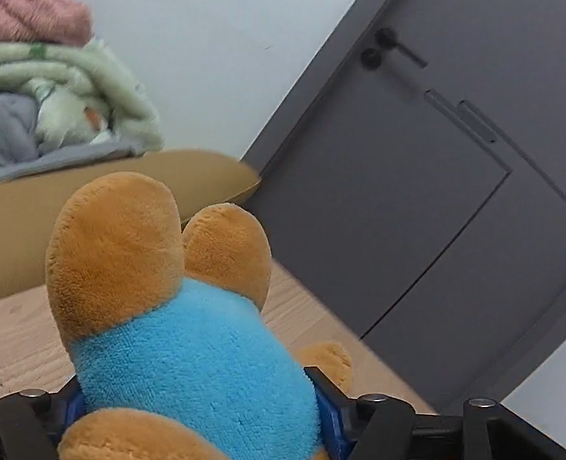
Camera-wise, pixel (88, 294) or pixel (486, 183), which is closer?
A. pixel (88, 294) B. pixel (486, 183)
=> A. pixel (88, 294)
does pixel (45, 169) sit closer to the lens than pixel (558, 63) does
A. No B. Yes
=> B. Yes
Distance of pixel (373, 119) from the lens?
A. 240.9 centimetres B. 116.2 centimetres C. 499.2 centimetres
=> B. 116.2 centimetres
Roughly how far is pixel (486, 183) from pixel (558, 63) in the actual scene?
A. 36.5 centimetres B. 69.6 centimetres C. 132.6 centimetres
=> A. 36.5 centimetres
